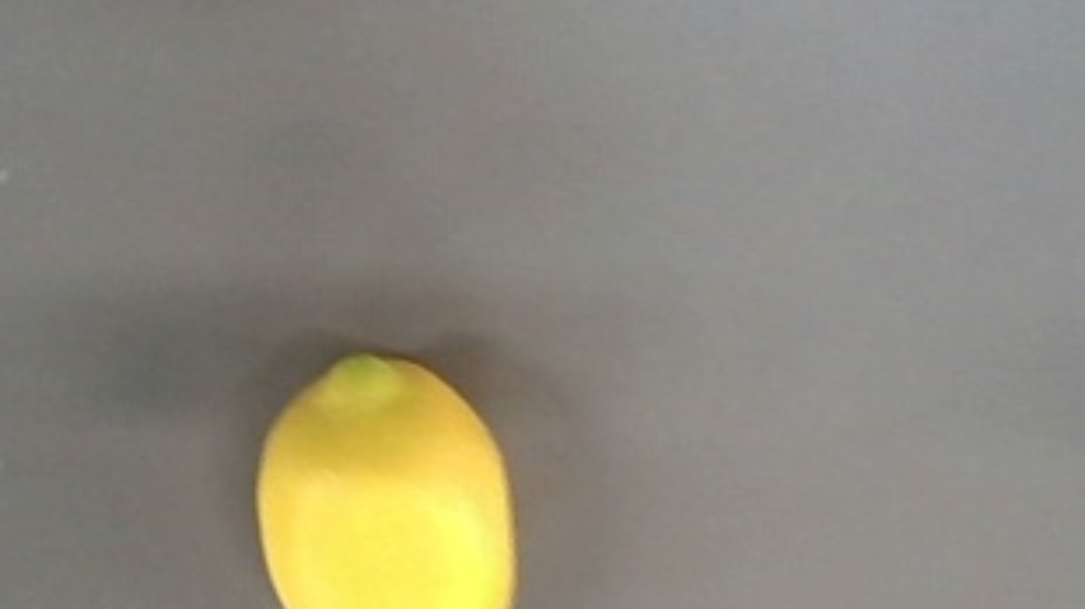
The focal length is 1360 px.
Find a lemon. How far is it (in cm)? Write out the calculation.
Location: (390, 519)
Edge pixels: (257, 523), (516, 523)
Size in the image = 516 - 257 = 259 px
True size ≈ 6.3 cm
Depth = focal length * true size / size in the image = 1360 * 6.3 / 259 = 33.1 cm
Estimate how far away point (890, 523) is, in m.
0.369
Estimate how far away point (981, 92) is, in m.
0.327
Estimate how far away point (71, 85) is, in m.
0.336
